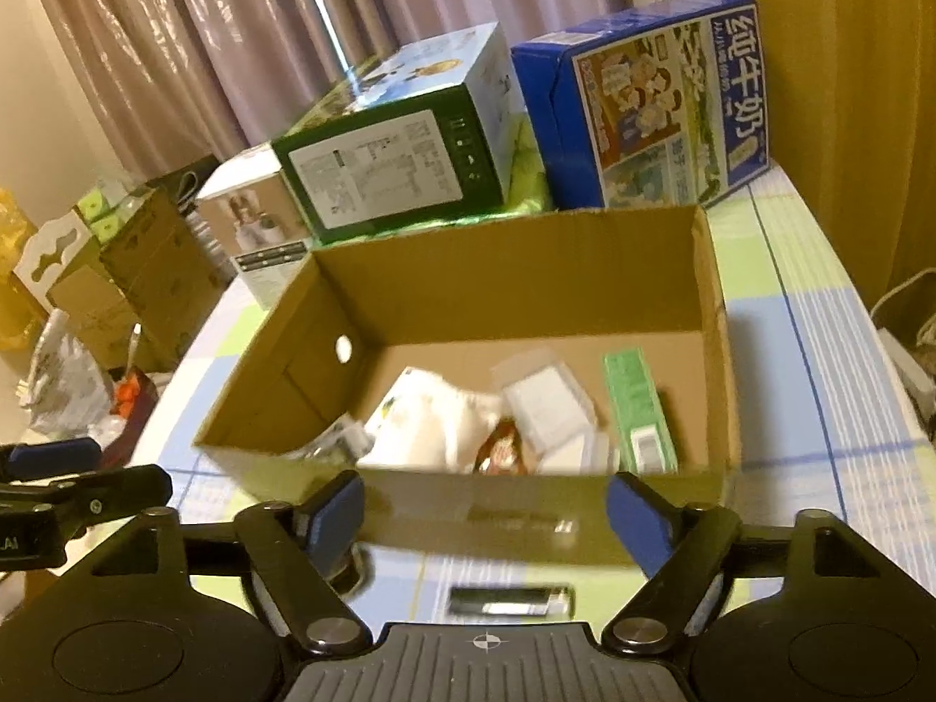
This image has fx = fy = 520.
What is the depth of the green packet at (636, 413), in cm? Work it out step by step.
Real span ≈ 3.3 cm
Edges: (612, 417), (663, 409)
Apparent span = √((663 − 612)² + (417 − 409)²) = 52 px
Distance from the camera = focal length × real span / apparent span = 520 × 3.3 / 52 = 33.0 cm
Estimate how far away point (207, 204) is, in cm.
53.4
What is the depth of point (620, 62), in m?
0.395
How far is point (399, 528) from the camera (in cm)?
32.7
